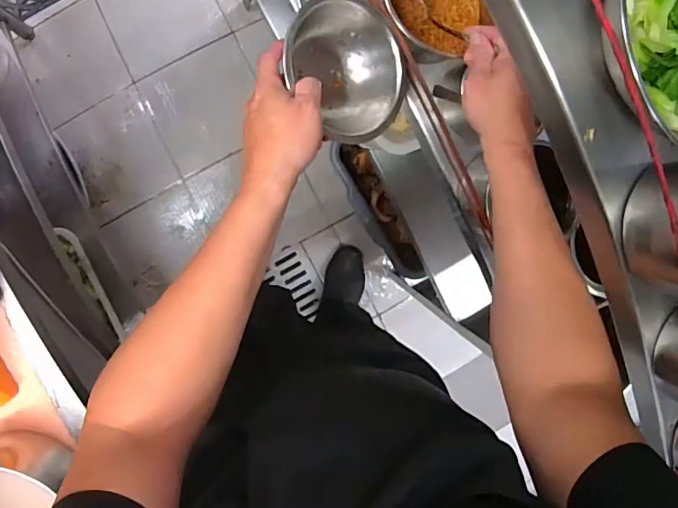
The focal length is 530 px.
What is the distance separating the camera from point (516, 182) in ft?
1.508

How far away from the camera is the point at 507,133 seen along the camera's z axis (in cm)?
45.9

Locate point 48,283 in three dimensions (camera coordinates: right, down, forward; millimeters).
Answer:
(-492, 55, 794)

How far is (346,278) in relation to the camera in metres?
1.553

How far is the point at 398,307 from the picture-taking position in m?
1.647

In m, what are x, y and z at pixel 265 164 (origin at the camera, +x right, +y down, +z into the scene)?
(-0.062, -0.075, 0.436)

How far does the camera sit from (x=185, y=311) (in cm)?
39.2

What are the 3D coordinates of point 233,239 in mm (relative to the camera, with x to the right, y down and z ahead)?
(-85, -11, 419)

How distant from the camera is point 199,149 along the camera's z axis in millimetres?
1423

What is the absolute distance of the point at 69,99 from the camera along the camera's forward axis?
1319 mm

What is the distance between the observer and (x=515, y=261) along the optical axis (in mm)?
440

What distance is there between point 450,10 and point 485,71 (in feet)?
0.638

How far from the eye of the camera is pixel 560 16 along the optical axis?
1.108 feet
